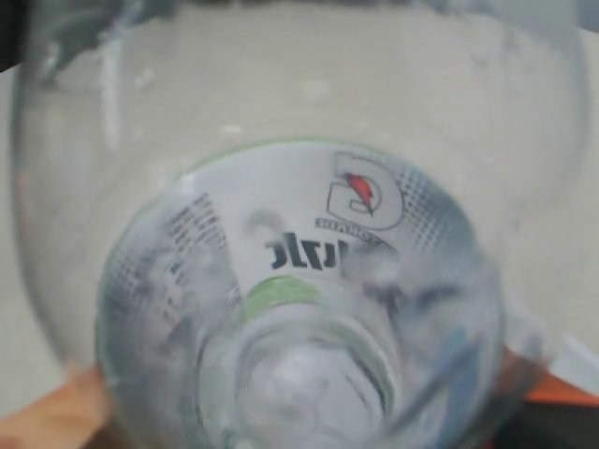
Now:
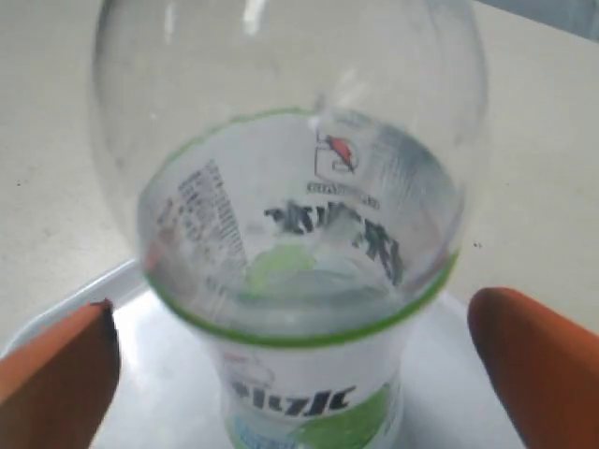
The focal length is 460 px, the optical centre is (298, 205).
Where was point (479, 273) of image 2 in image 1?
[582, 306]
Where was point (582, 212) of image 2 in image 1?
out of view
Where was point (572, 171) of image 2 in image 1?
out of view
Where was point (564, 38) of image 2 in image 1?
out of view
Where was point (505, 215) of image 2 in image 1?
out of view
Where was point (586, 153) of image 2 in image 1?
out of view
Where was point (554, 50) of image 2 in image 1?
out of view
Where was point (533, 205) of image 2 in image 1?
out of view
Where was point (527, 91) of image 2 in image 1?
out of view
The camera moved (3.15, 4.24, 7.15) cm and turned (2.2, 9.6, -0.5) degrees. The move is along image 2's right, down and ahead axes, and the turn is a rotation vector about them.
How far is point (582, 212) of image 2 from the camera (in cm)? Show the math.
In image 1: out of view, so can't triangulate
Depth by eye ≈ 29.3 cm
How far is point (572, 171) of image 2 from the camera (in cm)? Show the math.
In image 1: out of view, so can't triangulate
Depth by eye ≈ 31.7 cm
